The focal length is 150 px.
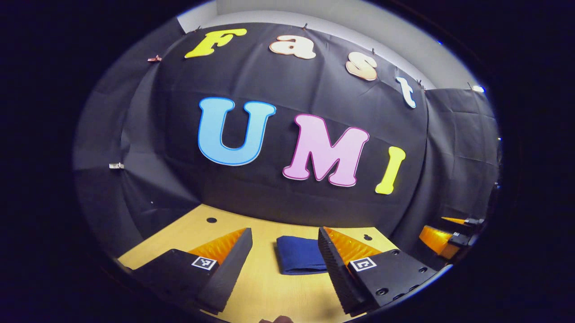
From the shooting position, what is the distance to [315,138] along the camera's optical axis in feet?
1.835

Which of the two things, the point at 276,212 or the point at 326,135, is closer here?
the point at 326,135

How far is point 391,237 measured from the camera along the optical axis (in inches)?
28.31

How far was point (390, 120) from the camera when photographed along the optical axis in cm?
55.9

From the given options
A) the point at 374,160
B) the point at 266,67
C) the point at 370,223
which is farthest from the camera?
the point at 370,223

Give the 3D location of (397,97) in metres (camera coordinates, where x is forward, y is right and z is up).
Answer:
(0.544, 0.626, 0.435)

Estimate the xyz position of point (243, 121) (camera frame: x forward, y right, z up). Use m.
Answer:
(0.538, -0.176, 0.199)

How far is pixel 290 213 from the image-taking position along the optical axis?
67.0 cm

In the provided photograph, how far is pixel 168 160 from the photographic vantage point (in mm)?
563

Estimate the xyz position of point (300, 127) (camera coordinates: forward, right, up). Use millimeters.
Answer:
(551, 54, 167)

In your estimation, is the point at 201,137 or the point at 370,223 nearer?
the point at 201,137

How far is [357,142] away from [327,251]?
57.5 centimetres

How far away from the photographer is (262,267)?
37.2cm

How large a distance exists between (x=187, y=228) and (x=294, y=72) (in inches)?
35.77

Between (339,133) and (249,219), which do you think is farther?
(249,219)

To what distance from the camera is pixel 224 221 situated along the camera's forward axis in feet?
2.042

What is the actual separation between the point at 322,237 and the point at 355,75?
774 millimetres

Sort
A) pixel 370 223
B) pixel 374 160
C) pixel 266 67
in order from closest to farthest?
pixel 266 67, pixel 374 160, pixel 370 223

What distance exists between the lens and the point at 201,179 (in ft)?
2.018

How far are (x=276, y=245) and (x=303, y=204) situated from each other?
9.95 inches

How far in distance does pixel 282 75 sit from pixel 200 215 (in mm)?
864

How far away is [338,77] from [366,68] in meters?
0.244

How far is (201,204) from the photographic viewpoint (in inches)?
27.95
